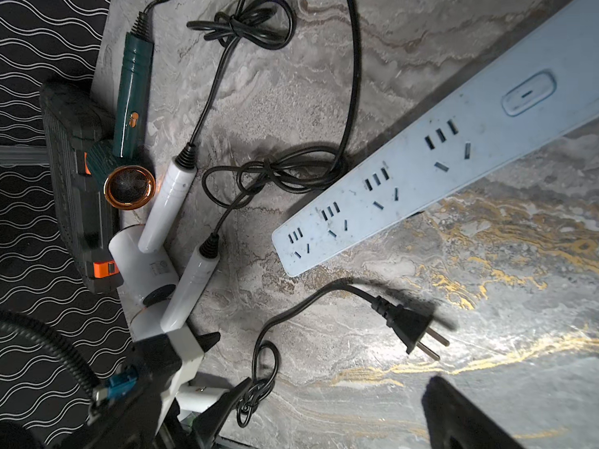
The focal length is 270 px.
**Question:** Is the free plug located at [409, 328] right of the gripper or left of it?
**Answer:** right

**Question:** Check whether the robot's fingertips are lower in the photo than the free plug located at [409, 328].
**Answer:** yes

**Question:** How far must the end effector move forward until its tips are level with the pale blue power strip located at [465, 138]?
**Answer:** 8.6 cm

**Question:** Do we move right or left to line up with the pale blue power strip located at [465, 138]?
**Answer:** right

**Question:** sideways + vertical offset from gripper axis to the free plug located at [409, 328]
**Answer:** right 8.2 cm, down 5.4 cm

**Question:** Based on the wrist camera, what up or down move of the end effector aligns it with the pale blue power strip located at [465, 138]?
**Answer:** up 6.8 cm

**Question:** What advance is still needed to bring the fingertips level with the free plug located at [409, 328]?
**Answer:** 8.8 cm

